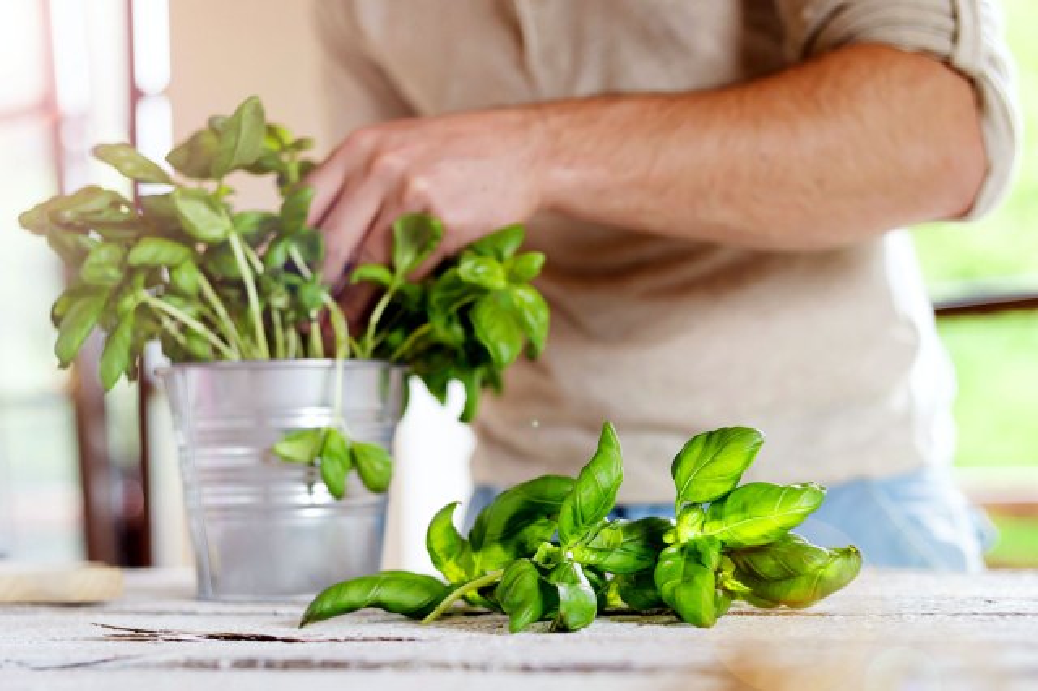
Operator: Tell me how far it is between the basil sprig located at (618, 555) and pixel (678, 218). [metres]
Robot: 0.52
Operator: Could you estimate how far the potted basil plant located at (278, 346) is from the camera? [metres]
Robot: 1.14
Operator: How far off is the basil sprig located at (618, 555) from whoever took this picture? [metres]
Robot: 0.88
Operator: how far away is pixel (831, 88) from the camera in this shot
[metres]
Robot: 1.32
Operator: How far off is the metal bucket located at (266, 490) from whoever took this picture? [metres]
Robot: 1.12
Operator: Which one is closer up, the bucket rim located at (278, 365) or pixel (875, 67)?
Robot: bucket rim located at (278, 365)
Operator: How far is it from the potted basil plant located at (278, 346) over to the bucket rim located at (278, 365)? [metres]
Robot: 0.03
